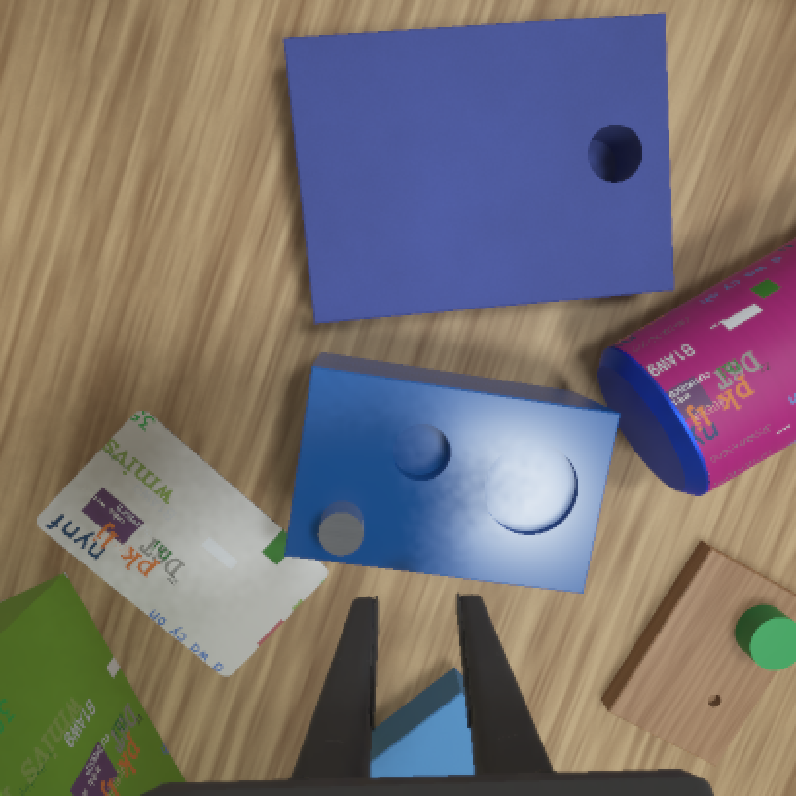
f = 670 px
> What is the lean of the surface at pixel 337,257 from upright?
Approx. 90 degrees
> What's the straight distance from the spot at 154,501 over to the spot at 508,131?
Approx. 6.5 inches
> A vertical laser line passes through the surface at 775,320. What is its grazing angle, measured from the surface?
Approx. 53 degrees
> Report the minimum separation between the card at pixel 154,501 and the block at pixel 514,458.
Approx. 0.4 inches
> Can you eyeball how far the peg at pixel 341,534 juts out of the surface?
Approx. 0.4 inches
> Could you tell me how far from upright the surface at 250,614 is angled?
Approx. 90 degrees
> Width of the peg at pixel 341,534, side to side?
Approx. 0.5 inches
